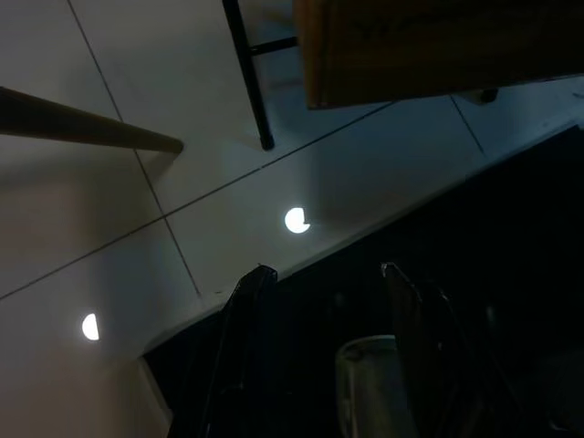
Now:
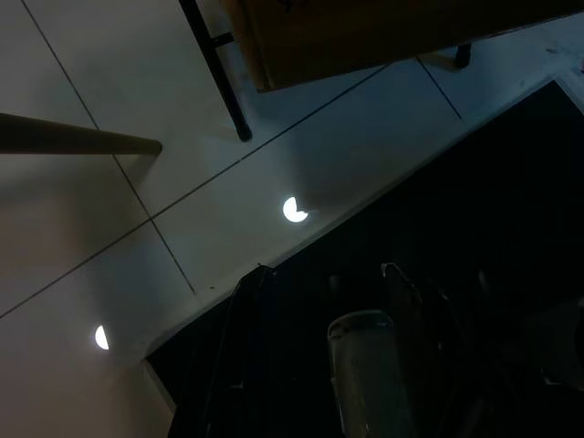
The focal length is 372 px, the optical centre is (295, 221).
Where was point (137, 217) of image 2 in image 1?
[150, 213]
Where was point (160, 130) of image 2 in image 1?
[183, 129]
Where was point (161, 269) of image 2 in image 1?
[168, 268]
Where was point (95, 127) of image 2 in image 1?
[119, 119]
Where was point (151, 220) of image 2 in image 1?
[165, 218]
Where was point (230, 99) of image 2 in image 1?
[259, 107]
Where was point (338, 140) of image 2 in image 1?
[359, 160]
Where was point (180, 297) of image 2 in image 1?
[184, 299]
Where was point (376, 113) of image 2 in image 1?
[399, 137]
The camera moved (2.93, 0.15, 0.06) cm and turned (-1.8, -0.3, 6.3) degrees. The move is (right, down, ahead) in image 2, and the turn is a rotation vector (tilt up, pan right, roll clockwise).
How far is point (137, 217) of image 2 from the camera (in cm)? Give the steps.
In image 1: (150, 213)
Lens distortion: small
With the camera's turn undone = (150, 213) rotated by (1.8, 0.3, -6.3) degrees = (152, 217)
Shift in x = 152 − 137 = 15 px
Pixels from centre = 152 − 295 = -143 px
Depth = (focal length × move right − pixels from centre × move ahead) ÷ shift = (372 × 2.93 − (-143) × 0.06) ÷ 15 = (1089.96 − (-8.58)) ÷ 15 = 1098.54 ÷ 15 = 73.2 cm
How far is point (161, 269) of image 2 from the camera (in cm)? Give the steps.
In image 1: (168, 268)
Lens distortion: small
With the camera's turn undone = (168, 268) rotated by (1.8, 0.3, -6.3) degrees = (176, 270)
Shift in x = 176 − 161 = 15 px
Pixels from centre = 176 − 295 = -119 px
Depth = (focal length × move right − pixels from centre × move ahead) ÷ shift = (372 × 2.93 − (-119) × 0.06) ÷ 15 = (1089.96 − (-7.14)) ÷ 15 = 1097.1 ÷ 15 = 73.1 cm
